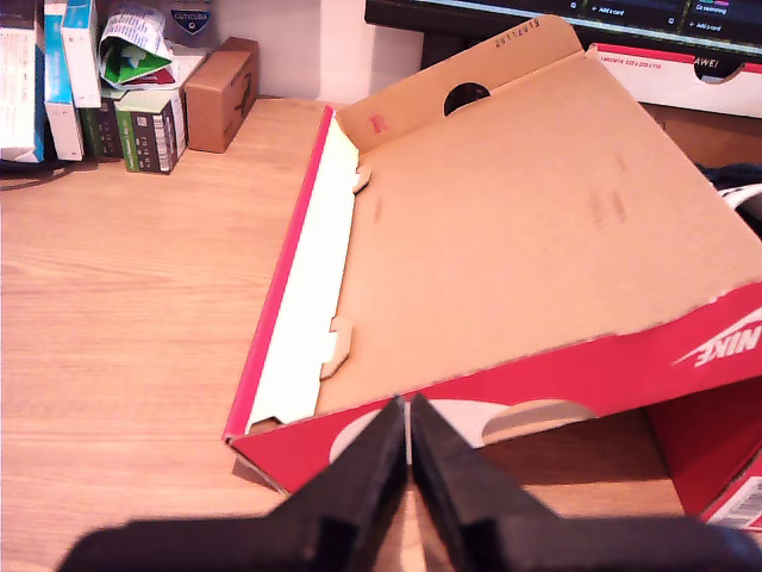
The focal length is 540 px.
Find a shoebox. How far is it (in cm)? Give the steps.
Pixel: (514, 255)
Opposite edges: (269, 291), (709, 182)
Size in pixels = sqrt((709 - 269)^2 + (291 - 182)^2) = 453 px
Real size ≈ 19.9 cm
Depth = focal length * real size / size in pixels = 540 * 19.9 / 453 = 23.7 cm
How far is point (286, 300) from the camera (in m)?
0.262
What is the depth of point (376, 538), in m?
0.087
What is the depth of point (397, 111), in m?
0.429
